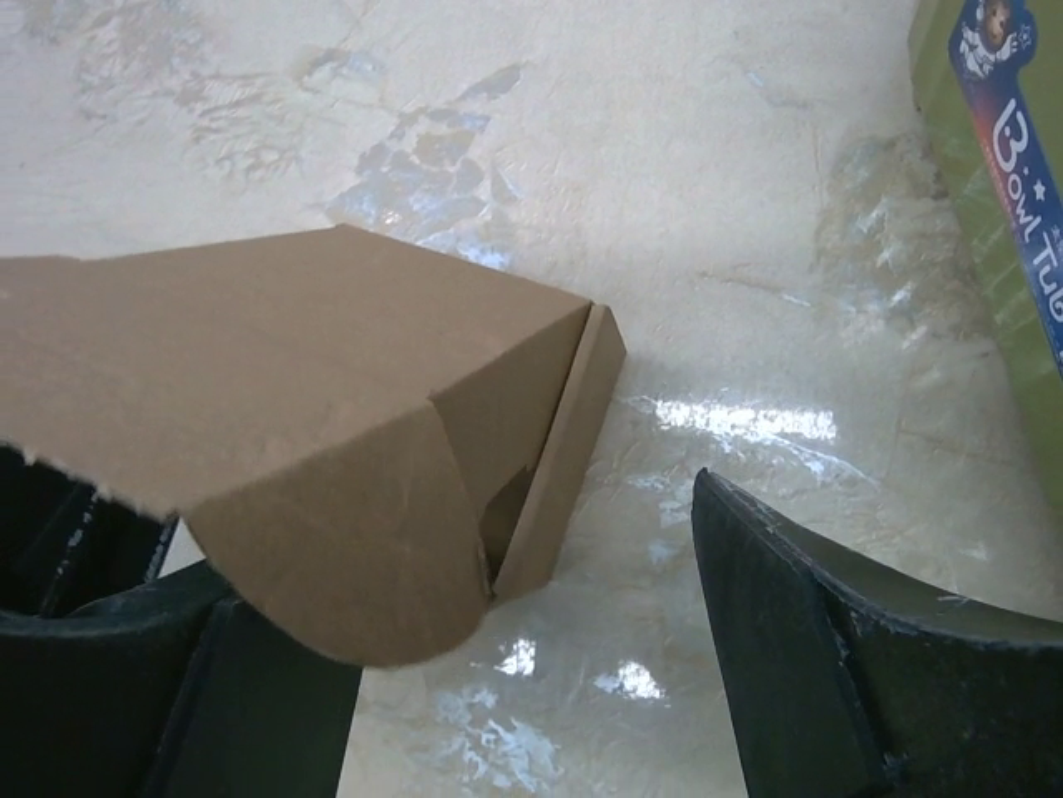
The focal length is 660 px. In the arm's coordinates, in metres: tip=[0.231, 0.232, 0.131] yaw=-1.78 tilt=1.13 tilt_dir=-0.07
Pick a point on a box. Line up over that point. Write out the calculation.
Box: at (362, 411)
Spot straight below the gripper: (624, 519)
Error right in the image ≈ -0.019 m
Error up in the image ≈ 0.009 m
Image right, in the arm's axes = (cos(yaw), sin(yaw)) = (cos(-1.78), sin(-1.78)) = (-0.208, -0.978)
Image up, in the arm's axes = (-sin(yaw), cos(yaw)) = (0.978, -0.208)
Move = error right × image right + error up × image up = -0.019 × (-0.208, -0.978) + 0.009 × (0.978, -0.208) = (0.013, 0.017) m
Target = tip + move = (0.231, 0.232) + (0.013, 0.017) = (0.244, 0.249) m
Length of the move = √(0.013² + 0.017²) = 0.021 m
Lined up to begin with (within 0.02 m)? 0.021 ≥ 0.02, so no
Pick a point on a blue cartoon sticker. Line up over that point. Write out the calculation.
Blue cartoon sticker: at (994, 37)
Spot straight below the gripper: (624, 519)
Error right in the image ≈ 0.115 m
Error up in the image ≈ 0.115 m
Image right, in the arm's axes = (cos(yaw), sin(yaw)) = (cos(-1.78), sin(-1.78)) = (-0.208, -0.978)
Image up, in the arm's axes = (-sin(yaw), cos(yaw)) = (0.978, -0.208)
Move = error right × image right + error up × image up = 0.115 × (-0.208, -0.978) + 0.115 × (0.978, -0.208) = (0.089, -0.136) m
Target = tip + move = (0.231, 0.232) + (0.089, -0.136) = (0.320, 0.096) m
Length of the move = √(0.089² + (-0.136)²) = 0.163 m
Lined up to begin with (within 0.02 m)? 0.163 ≥ 0.02, so no
